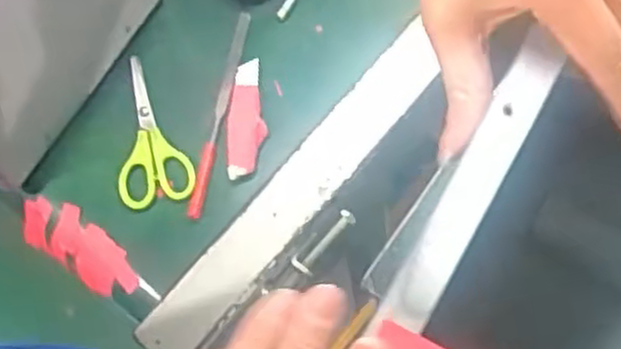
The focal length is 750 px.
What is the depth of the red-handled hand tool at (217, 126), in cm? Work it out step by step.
Opposite edges: (246, 11), (191, 219)
Real size across the view ≈ 17.1 cm
Apparent size = √((246 − 191)² + (219 − 11)²) = 215 px
Depth = focal length × real size ÷ apparent size = 750 × 17.1 ÷ 215 = 59.7 cm
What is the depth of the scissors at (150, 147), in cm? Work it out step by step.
Opposite edges: (139, 60), (124, 205)
Real size across the view ≈ 11.6 cm
Apparent size = √((139 − 124)² + (205 − 60)²) = 146 px
Depth = focal length × real size ÷ apparent size = 750 × 11.6 ÷ 146 = 59.6 cm
